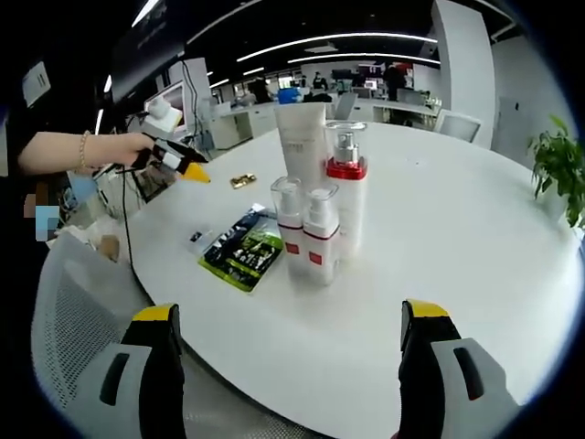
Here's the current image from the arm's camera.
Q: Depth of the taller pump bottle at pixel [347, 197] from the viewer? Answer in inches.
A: 7.1 inches.
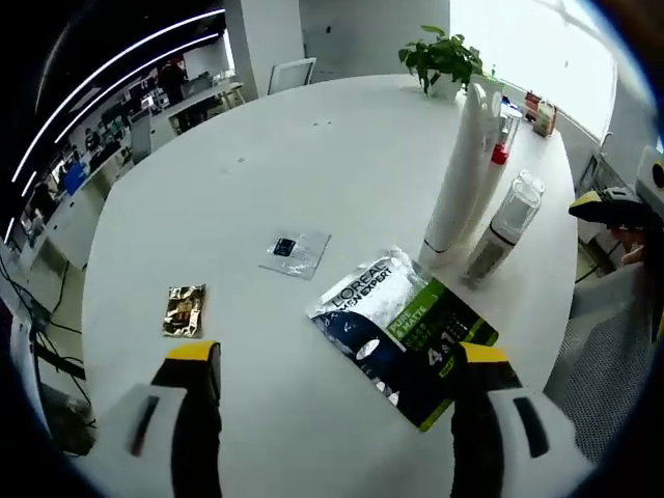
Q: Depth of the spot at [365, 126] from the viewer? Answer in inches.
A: 17.7 inches.
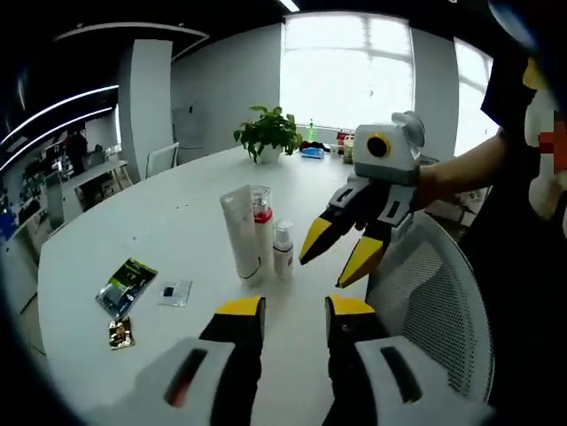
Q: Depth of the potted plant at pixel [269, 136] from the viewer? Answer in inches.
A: 36.3 inches.
